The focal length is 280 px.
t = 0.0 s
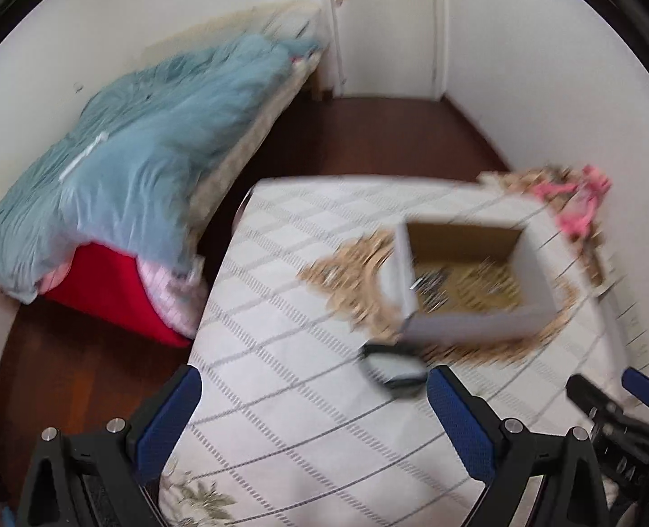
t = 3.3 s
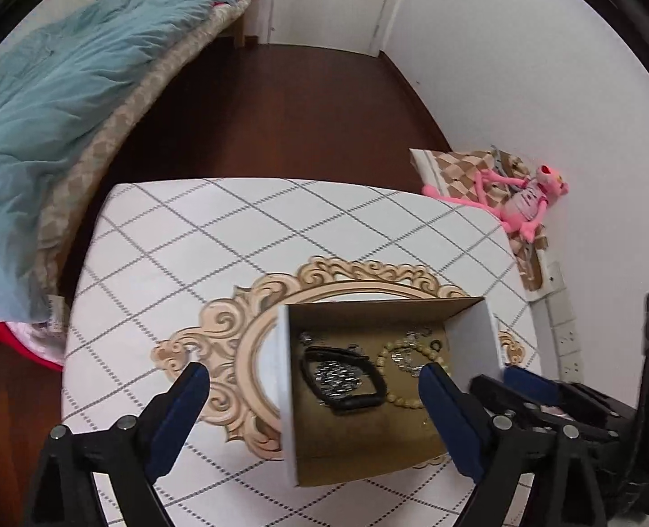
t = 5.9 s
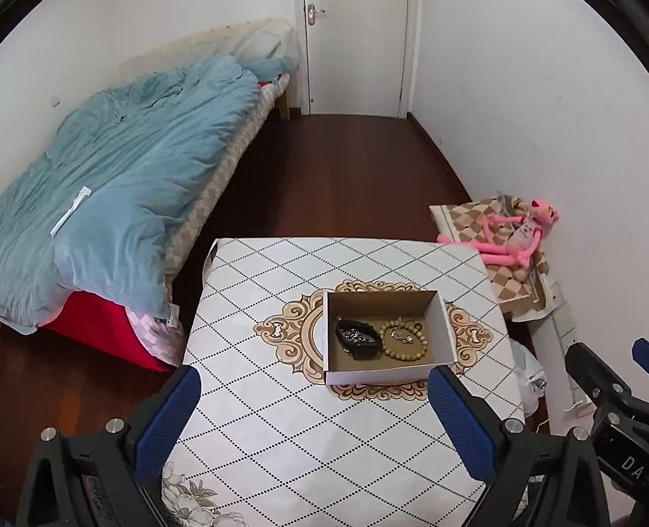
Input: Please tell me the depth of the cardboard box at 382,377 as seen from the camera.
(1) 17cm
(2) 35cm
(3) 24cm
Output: (2) 35cm
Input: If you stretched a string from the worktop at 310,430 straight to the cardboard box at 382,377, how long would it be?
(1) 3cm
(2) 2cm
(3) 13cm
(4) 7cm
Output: (3) 13cm
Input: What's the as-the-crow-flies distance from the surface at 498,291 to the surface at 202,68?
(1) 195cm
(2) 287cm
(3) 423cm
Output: (1) 195cm
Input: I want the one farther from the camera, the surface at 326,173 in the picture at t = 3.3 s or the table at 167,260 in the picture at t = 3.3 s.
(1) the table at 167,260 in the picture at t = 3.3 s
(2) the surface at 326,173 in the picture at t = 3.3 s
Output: (2) the surface at 326,173 in the picture at t = 3.3 s
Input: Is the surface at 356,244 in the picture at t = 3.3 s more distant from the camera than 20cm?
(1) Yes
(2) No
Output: (1) Yes
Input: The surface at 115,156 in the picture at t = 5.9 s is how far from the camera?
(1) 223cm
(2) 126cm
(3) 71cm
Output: (3) 71cm
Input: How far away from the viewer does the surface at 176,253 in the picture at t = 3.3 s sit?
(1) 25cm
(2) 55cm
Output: (1) 25cm
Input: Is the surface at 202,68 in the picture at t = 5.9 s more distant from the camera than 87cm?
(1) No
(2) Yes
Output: (2) Yes
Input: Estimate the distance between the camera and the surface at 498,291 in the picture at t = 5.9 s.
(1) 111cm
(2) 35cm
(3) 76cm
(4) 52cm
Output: (3) 76cm
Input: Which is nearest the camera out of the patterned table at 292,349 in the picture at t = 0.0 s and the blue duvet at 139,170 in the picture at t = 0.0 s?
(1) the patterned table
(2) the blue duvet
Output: (1) the patterned table
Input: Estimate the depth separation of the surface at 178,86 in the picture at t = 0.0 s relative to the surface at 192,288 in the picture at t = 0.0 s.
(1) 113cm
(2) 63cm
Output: (2) 63cm
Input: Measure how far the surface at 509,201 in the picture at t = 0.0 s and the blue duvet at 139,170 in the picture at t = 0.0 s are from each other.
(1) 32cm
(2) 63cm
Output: (2) 63cm
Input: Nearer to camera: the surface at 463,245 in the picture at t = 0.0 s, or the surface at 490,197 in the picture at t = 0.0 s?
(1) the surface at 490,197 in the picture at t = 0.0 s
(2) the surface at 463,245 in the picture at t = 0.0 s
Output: (2) the surface at 463,245 in the picture at t = 0.0 s
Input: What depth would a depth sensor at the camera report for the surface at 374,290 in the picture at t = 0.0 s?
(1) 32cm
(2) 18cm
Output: (1) 32cm
